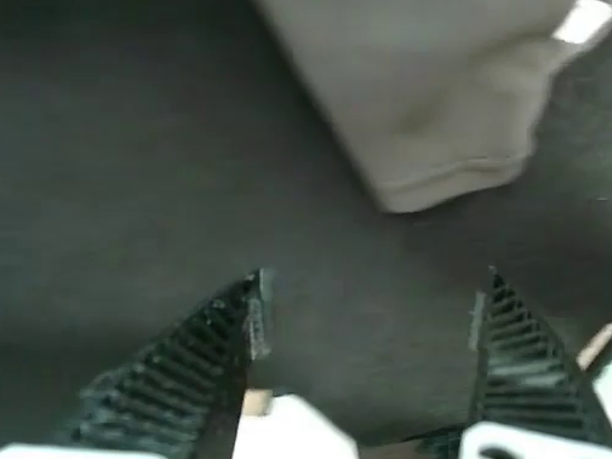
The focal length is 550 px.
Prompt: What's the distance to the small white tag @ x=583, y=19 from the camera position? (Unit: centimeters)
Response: 19.5 cm

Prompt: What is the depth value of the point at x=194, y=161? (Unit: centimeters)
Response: 23.1 cm

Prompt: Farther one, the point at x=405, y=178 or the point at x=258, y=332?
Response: The point at x=405, y=178

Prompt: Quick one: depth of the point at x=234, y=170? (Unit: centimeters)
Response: 23.0 cm

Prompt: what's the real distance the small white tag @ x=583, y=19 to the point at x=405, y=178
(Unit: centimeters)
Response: 8.7 cm

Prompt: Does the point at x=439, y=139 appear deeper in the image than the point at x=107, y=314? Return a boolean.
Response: False

